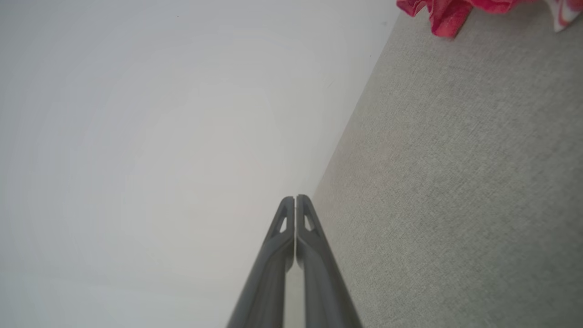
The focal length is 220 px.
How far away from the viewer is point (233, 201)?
641mm

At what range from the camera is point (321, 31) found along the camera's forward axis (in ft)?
1.578

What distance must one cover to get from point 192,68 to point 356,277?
483 millimetres

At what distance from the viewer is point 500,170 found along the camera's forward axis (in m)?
0.133

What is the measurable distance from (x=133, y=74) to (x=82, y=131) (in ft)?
0.624

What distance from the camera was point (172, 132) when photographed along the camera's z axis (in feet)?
1.732

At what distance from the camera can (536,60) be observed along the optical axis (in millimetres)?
124

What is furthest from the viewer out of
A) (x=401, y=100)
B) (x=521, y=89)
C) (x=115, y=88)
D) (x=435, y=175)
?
(x=115, y=88)

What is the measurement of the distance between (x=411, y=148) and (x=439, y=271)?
105mm

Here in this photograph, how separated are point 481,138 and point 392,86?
0.145 m

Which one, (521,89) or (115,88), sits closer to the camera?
(521,89)

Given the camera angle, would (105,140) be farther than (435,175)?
Yes

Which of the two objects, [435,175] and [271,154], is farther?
[271,154]

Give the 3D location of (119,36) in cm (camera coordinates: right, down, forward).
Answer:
(-32.8, -24.2, 41.9)

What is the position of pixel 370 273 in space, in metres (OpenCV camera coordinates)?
(0.080, 0.112, 0.225)

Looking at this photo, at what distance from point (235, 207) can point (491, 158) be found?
602 millimetres

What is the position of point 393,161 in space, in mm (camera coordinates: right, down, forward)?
(106, 0, 230)

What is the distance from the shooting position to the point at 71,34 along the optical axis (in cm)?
40.7

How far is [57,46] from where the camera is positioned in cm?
41.3

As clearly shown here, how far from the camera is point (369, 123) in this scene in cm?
30.7

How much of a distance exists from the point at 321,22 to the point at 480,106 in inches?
16.45

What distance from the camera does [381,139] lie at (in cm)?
26.3

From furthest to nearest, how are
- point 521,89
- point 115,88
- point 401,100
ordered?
1. point 115,88
2. point 401,100
3. point 521,89
